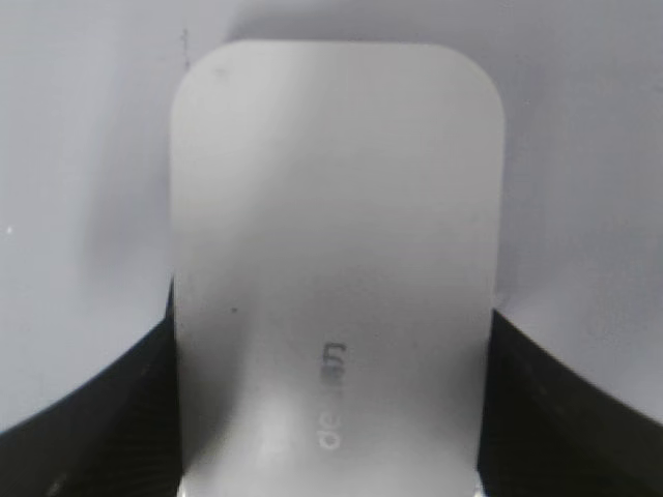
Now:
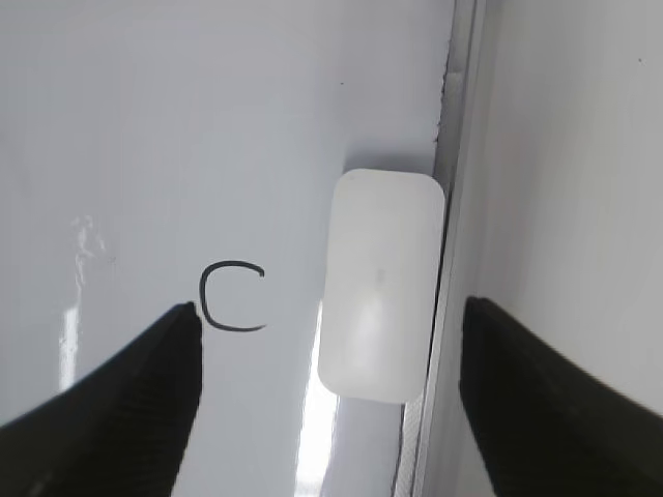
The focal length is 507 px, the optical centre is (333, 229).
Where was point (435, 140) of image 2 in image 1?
out of view
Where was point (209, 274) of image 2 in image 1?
out of view
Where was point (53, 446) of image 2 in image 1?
on the gripper
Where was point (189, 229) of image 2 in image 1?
out of view
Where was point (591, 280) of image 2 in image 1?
out of view
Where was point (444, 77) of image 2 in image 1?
out of view
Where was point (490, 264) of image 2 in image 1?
out of view
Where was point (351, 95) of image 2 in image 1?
out of view
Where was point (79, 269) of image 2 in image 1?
out of view
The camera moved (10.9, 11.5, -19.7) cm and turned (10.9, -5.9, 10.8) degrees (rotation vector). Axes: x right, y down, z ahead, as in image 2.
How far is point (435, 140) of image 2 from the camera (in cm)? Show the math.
Match in image 1: out of view, so can't triangulate
Estimated depth ≈ 29.9 cm
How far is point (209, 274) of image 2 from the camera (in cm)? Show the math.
Match in image 1: out of view, so can't triangulate
Estimated depth ≈ 32.2 cm
